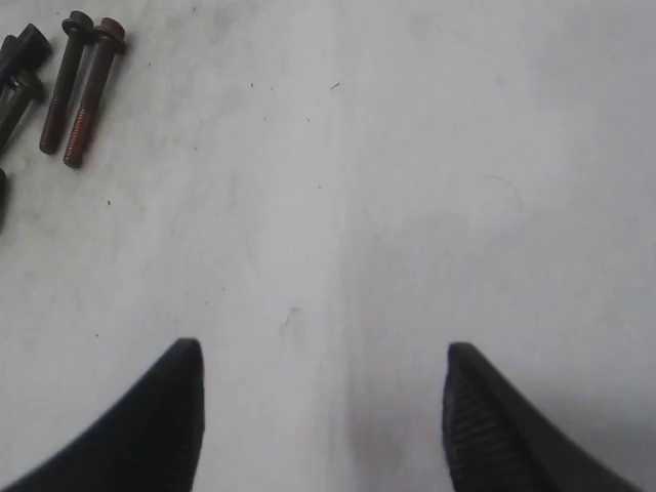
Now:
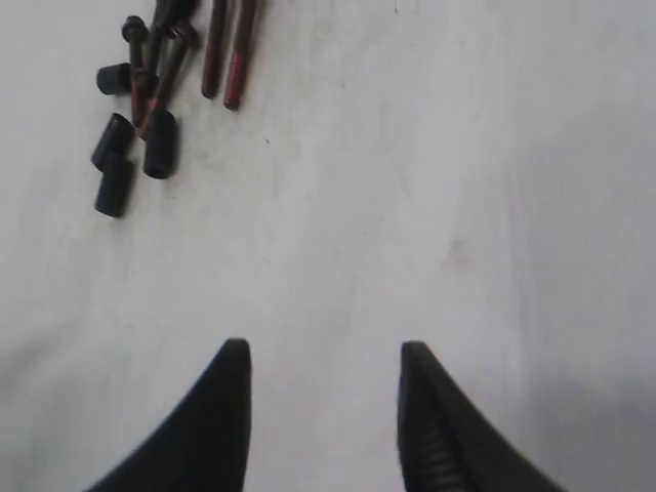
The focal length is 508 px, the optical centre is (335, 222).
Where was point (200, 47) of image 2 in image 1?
[44, 101]
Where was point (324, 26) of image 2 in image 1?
[180, 92]
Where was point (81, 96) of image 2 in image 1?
out of view
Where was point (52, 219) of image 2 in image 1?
out of view
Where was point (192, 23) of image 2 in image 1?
[39, 75]
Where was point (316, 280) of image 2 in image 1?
[148, 355]
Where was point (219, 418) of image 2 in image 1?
on the gripper
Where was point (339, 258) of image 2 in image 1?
[176, 330]
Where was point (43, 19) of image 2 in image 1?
out of view
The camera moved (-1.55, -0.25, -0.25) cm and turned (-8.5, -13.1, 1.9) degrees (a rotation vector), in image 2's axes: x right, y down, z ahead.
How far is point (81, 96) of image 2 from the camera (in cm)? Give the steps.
Match in image 1: out of view, so can't triangulate
Depth by eye ~ 37.5 cm
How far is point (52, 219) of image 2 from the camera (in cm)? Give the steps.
Match in image 1: out of view, so can't triangulate
Depth by eye ~ 35.1 cm
